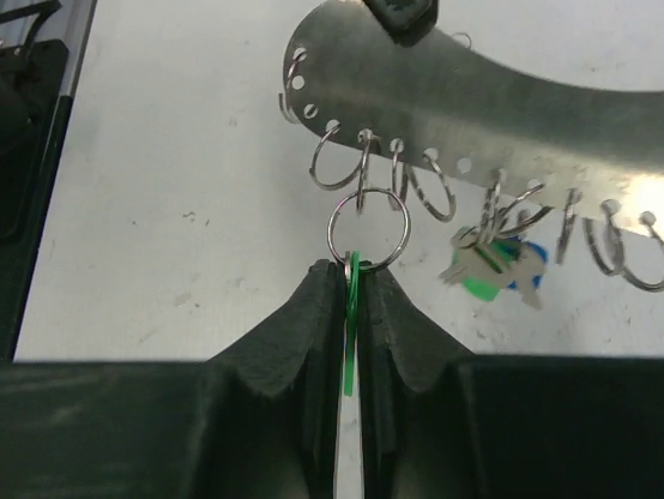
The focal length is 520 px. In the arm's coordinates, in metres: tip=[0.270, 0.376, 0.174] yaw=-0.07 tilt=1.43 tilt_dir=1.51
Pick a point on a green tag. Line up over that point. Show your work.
Green tag: at (351, 306)
Going straight down, the gripper lands at: (350, 274)
Offset right in the picture ≈ 0.003 m
Offset up in the picture ≈ -0.017 m
Picture right, in the arm's axes = (cos(yaw), sin(yaw)) = (cos(-0.07), sin(-0.07)) = (0.998, -0.070)
Picture up, in the arm's axes = (-sin(yaw), cos(yaw)) = (0.070, 0.998)
Move = offset right · picture right + offset up · picture up = 0.003 · (0.998, -0.070) + (-0.017) · (0.070, 0.998) = (0.002, -0.017) m
Goal = tip + move = (0.270, 0.376) + (0.002, -0.017) = (0.272, 0.359) m
Length of the move = √(0.002² + (-0.017)²) = 0.017 m
Lined up already (within 0.02 m)? 0.017 < 0.02, so yes
